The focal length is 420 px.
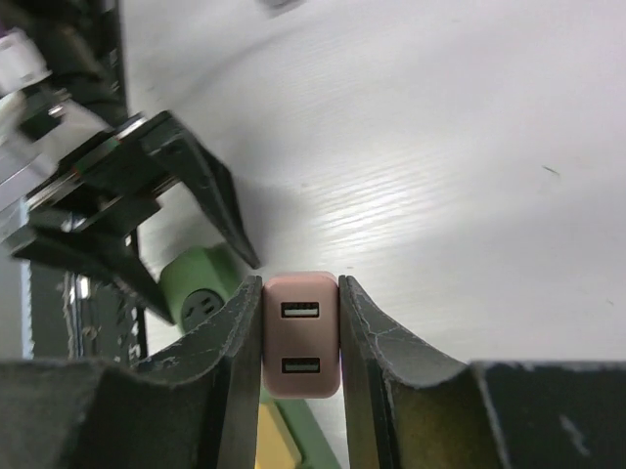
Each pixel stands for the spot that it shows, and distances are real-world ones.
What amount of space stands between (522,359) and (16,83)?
0.312 meters

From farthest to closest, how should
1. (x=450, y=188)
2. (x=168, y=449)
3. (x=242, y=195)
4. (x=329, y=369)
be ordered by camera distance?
(x=242, y=195), (x=450, y=188), (x=329, y=369), (x=168, y=449)

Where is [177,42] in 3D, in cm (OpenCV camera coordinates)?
(-12.1, -17.2, 37.5)

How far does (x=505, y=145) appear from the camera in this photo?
26.8 centimetres

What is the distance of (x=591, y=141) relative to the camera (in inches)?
9.91

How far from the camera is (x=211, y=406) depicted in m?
0.062

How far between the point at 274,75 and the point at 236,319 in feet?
0.907

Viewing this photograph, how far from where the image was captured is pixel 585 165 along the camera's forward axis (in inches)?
9.86

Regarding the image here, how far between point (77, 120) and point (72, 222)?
0.264 feet

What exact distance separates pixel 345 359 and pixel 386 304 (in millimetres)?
160

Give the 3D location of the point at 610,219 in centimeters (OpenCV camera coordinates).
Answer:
(16.9, -0.9, 24.1)

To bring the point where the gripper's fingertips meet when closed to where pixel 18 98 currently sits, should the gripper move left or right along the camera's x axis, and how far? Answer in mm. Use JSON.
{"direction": "left", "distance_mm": 118}

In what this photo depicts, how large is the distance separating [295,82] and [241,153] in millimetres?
70

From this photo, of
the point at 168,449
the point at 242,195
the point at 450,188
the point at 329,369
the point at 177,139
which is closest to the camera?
the point at 168,449

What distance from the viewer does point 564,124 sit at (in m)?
0.258

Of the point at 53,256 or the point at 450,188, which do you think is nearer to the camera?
the point at 53,256

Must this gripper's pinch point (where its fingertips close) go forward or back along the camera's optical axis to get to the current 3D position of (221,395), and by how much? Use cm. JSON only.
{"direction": "back", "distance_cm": 8.1}

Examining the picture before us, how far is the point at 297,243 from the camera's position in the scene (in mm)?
302

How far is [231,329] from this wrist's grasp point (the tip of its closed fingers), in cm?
5.7

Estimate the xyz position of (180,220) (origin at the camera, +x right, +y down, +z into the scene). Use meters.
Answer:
(-0.107, -0.011, 0.340)

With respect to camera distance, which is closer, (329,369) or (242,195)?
(329,369)

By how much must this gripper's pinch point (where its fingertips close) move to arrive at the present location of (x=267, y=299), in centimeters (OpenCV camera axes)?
(-1.0, 0.3, -1.6)

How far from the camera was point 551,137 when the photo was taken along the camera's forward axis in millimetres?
260

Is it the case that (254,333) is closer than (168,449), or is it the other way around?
(168,449)

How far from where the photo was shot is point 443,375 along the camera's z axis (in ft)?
0.217

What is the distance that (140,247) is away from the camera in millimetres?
349

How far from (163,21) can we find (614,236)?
15.50 inches
